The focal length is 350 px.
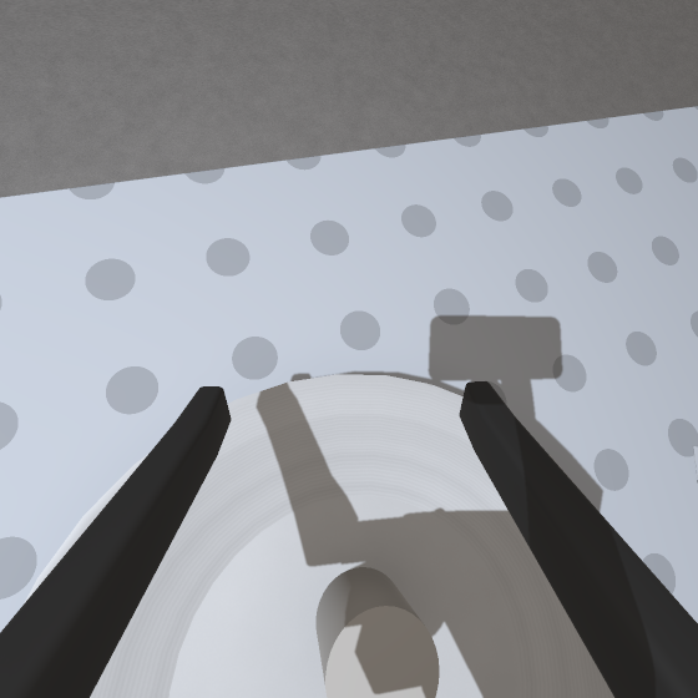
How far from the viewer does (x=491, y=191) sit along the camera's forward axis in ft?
0.759

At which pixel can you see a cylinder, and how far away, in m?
[373, 640], 0.121 m

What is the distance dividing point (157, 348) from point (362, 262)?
0.117 metres

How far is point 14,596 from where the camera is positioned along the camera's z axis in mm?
139

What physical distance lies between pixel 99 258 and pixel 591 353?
0.928ft

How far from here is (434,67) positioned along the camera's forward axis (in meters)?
1.432

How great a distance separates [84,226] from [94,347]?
0.065 m

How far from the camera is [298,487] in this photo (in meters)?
0.161

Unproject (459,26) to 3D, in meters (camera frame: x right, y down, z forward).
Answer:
(0.480, -1.401, 1.516)

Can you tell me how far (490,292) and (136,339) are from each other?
0.646 feet

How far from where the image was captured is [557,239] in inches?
9.11

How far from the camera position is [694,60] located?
1762mm

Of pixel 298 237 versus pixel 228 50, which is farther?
pixel 228 50

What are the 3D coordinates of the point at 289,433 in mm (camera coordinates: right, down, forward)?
(-27, 38, 158)

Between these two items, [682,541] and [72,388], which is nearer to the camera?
[72,388]

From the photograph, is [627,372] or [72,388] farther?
[627,372]

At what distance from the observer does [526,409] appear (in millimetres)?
198

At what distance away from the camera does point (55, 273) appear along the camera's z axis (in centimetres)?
17.1
